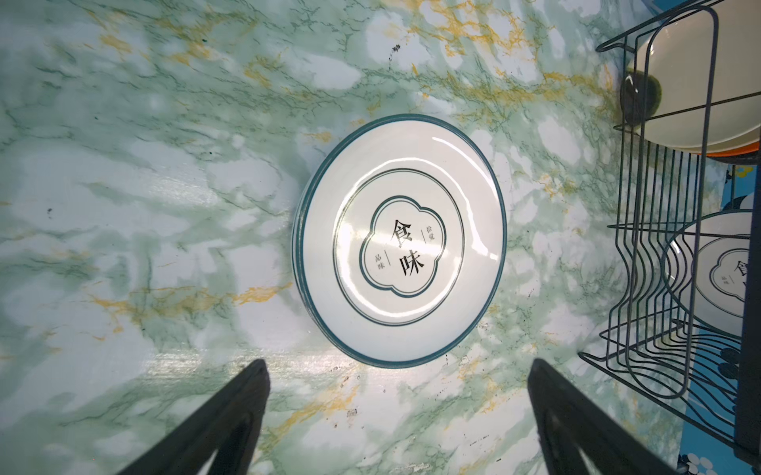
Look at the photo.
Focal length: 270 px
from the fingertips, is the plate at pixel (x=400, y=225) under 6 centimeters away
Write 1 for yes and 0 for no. 0
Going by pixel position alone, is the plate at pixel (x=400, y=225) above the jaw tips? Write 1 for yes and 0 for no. 1
